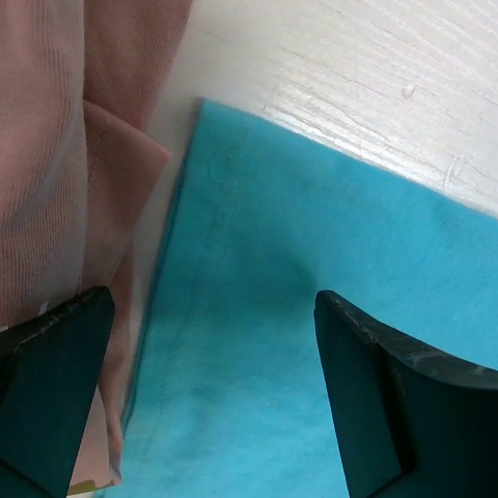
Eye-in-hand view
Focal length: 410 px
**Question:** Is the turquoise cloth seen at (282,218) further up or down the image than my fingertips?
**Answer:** The turquoise cloth seen at (282,218) is further up in the image.

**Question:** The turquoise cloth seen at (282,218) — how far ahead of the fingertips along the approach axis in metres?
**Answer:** Around 0.023 metres to go.

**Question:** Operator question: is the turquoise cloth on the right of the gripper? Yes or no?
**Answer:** yes

